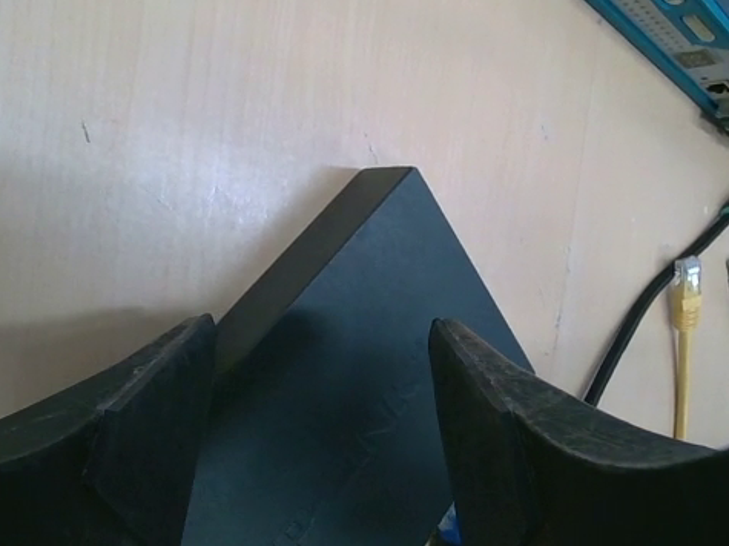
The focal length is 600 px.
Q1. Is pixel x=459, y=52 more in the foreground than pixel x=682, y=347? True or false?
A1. true

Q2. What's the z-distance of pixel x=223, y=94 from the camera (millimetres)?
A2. approx. 163 millimetres

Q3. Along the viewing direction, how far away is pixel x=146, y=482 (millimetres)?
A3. approx. 98 millimetres

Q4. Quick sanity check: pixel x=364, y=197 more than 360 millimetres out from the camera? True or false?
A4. false

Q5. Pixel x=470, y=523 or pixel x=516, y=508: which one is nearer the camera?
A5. pixel x=516, y=508

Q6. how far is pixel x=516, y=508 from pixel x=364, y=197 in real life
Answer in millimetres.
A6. approx. 117 millimetres

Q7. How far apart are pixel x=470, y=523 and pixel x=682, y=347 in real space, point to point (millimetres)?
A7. approx. 296 millimetres

